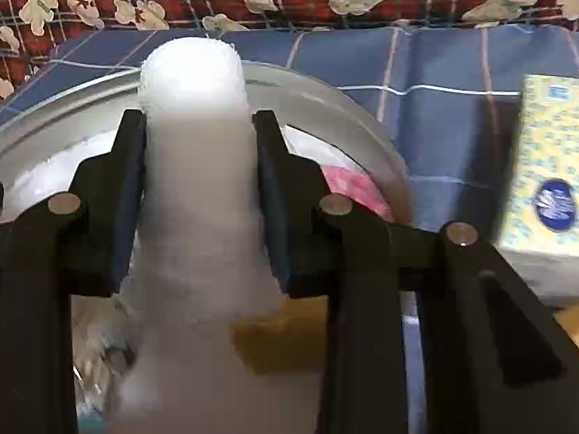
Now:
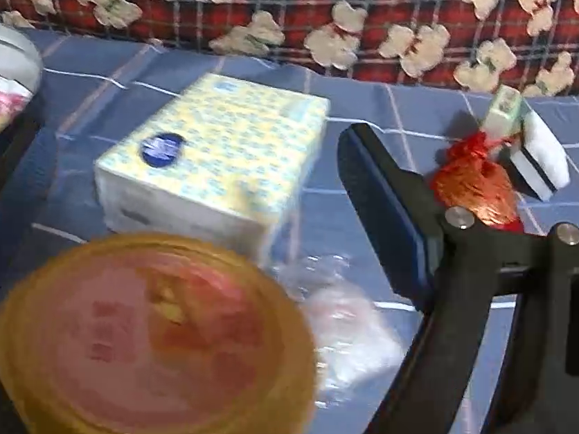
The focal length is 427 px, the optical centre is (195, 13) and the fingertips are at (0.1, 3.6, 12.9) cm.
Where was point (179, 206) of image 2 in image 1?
out of view
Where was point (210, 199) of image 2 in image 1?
out of view
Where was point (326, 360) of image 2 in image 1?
out of view
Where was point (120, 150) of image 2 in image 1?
[514, 220]
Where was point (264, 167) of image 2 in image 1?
out of view
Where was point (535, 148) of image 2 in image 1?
out of view
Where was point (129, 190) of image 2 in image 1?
[527, 262]
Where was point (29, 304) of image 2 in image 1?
out of view
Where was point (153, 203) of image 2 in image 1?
[553, 268]
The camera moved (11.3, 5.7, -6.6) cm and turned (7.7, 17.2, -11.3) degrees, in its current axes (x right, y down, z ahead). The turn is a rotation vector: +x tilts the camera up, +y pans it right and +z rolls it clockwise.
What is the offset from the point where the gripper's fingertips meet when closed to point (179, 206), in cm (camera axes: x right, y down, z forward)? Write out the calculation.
In image 1: out of view, so can't triangulate
Estimated depth: about 18.3 cm
Right of the camera: about -0.8 cm
Down from the camera: about 8.9 cm
From the fingertips = (right, down, depth) - fingertips = (-0.8, 8.9, 18.3) - (0.1, 3.6, 12.9) = (-0.9, 5.3, 5.4) cm
Between the fingers? no
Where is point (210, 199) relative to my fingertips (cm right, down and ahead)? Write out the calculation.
In image 1: out of view, so can't triangulate
Estimated depth: about 17.7 cm
Right of the camera: about 0.6 cm
Down from the camera: about 8.3 cm
From the fingertips = (right, down, depth) - fingertips = (0.6, 8.3, 17.7) - (0.1, 3.6, 12.9) = (0.5, 4.7, 4.8) cm
Between the fingers? no
